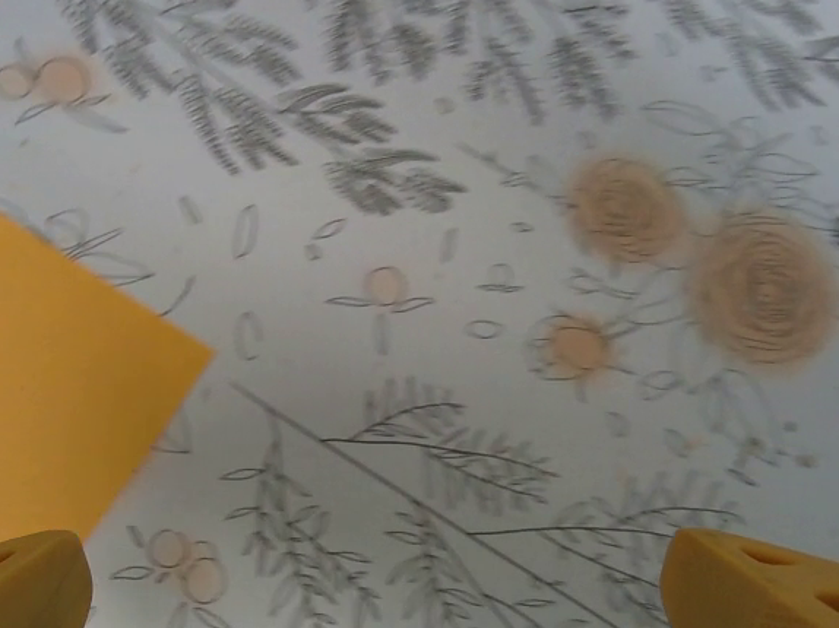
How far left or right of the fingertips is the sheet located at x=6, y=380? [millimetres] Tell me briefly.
For the sheet located at x=6, y=380: 81 mm to the left.

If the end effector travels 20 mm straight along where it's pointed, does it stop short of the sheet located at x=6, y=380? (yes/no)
yes

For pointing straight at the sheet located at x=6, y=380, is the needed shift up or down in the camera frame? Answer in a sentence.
Go up.

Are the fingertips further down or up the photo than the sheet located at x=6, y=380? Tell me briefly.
The fingertips are further down in the photo.

